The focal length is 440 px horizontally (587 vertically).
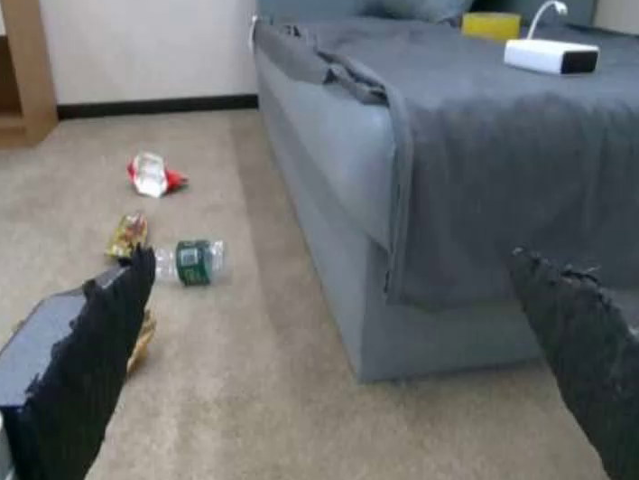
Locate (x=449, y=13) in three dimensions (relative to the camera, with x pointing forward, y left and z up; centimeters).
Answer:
(116.1, -33.3, 43.6)

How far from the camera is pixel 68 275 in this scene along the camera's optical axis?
2.771 feet

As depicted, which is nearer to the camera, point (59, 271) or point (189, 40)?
point (59, 271)

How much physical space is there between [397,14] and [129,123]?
1.061 meters

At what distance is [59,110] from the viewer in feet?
5.737

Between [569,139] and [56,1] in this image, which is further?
[56,1]

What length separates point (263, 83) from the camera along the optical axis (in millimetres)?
1377

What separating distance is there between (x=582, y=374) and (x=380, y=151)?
0.393m

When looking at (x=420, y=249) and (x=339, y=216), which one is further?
(x=339, y=216)

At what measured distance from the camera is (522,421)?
1.917ft

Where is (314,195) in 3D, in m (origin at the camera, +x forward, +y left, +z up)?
(0.795, 0.010, 0.059)

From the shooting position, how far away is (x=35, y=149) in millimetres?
1460

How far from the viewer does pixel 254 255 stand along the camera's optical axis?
3.021 feet

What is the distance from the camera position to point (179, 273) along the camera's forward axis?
31.90 inches

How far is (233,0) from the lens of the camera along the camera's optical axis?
180.2 cm

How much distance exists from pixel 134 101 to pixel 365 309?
5.162 feet

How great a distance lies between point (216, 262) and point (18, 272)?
407 millimetres

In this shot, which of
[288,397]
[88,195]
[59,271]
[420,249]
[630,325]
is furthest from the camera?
[88,195]

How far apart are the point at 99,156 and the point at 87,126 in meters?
0.367

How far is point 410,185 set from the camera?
0.467m

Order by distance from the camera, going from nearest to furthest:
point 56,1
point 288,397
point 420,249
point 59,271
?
point 420,249 < point 288,397 < point 59,271 < point 56,1

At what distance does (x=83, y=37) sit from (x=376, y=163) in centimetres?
164.9

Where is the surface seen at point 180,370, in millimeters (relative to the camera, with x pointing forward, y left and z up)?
(645, 210, -147)
